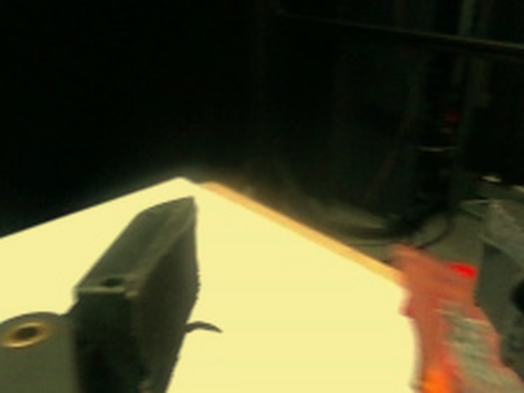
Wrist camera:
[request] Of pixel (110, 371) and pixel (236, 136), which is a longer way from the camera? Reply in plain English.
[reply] I'd go with pixel (236, 136).
